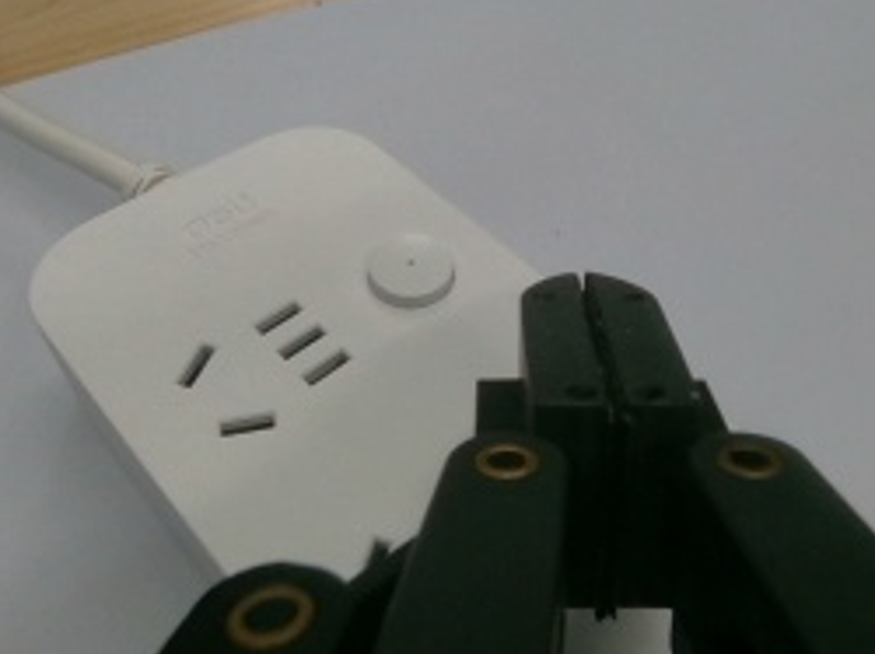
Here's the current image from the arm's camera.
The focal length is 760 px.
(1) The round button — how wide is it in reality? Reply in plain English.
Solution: Around 0.014 m, I'd say.
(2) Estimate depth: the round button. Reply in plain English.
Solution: 0.125 m, roughly.
